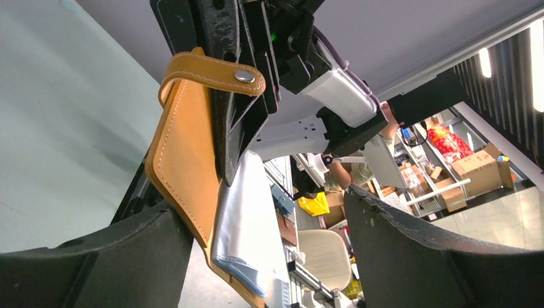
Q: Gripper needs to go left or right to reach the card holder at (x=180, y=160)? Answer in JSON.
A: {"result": "left"}
